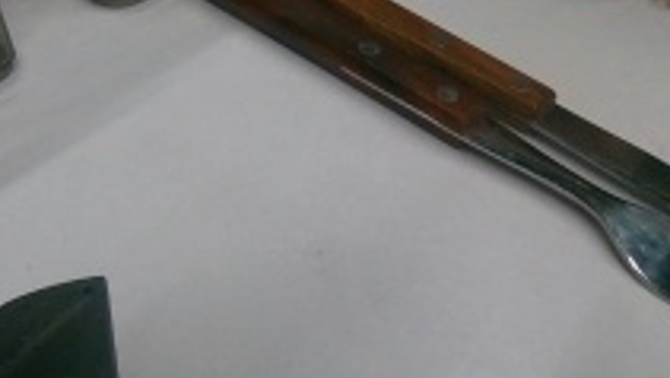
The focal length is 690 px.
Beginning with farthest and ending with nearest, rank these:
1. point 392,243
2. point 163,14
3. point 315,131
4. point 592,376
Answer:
point 163,14 → point 315,131 → point 392,243 → point 592,376

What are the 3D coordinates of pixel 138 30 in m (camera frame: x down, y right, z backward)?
(-0.046, -0.057, -0.212)

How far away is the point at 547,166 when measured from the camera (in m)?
0.177

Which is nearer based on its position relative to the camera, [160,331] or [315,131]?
[160,331]

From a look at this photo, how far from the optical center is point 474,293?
15.4 cm

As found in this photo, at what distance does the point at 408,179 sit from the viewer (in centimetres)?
17.8

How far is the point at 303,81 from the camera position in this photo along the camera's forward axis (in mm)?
201

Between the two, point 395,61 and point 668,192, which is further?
point 395,61

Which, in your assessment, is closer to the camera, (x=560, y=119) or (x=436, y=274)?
(x=436, y=274)

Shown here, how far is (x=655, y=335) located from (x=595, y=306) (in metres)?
0.015

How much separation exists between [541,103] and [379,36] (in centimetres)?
5.1

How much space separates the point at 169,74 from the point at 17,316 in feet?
0.429

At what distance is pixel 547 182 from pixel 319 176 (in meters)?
0.058

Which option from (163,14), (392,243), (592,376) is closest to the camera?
(592,376)

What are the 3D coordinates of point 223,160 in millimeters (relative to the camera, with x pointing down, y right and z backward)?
(-7, -28, -178)

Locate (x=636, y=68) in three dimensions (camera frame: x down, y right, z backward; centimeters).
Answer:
(-3.9, 9.7, -21.8)

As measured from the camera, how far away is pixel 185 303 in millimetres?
148

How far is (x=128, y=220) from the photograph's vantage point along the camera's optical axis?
0.163 m

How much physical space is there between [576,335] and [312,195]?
0.071 metres

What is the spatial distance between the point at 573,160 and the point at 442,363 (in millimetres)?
72

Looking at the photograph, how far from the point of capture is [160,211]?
165 millimetres

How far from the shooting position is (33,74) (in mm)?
195

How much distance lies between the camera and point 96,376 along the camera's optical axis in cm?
8.1
